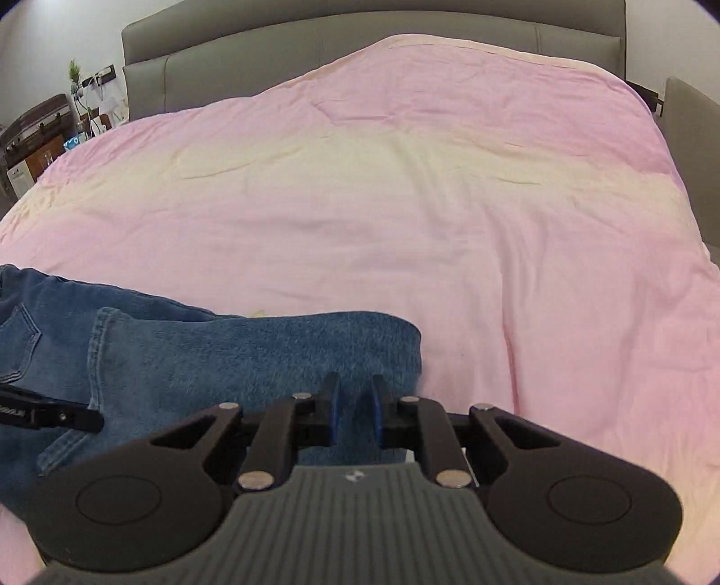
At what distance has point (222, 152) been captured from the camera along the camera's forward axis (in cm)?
51.1

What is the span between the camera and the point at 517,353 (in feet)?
0.687

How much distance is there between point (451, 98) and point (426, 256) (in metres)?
0.416

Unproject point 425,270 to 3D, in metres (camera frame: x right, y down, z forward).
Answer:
(0.057, -0.028, 0.278)

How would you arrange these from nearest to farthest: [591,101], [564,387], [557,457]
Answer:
[557,457], [564,387], [591,101]

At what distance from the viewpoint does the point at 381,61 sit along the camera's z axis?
61.0 cm

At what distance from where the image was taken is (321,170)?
0.413 metres

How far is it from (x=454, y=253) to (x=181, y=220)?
0.330m

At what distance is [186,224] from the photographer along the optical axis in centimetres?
37.0

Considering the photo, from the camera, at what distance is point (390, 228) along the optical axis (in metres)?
0.322

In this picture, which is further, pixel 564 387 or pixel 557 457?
pixel 564 387

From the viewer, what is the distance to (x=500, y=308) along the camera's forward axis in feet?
0.781

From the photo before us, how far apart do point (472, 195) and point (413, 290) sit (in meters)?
0.165

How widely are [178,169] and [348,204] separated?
35.8 centimetres

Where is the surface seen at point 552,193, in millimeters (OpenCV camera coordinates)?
(237, -134, 344)

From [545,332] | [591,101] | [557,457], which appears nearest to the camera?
[557,457]

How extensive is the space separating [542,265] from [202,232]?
0.356m

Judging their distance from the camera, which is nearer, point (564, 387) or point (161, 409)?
point (161, 409)

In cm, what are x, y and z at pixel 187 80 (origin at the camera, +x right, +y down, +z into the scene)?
(-61.0, -79.9, 89.2)

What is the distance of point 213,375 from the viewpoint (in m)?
0.163

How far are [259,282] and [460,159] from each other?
1.015ft

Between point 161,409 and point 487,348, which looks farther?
point 487,348

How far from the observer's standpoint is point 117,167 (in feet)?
1.909
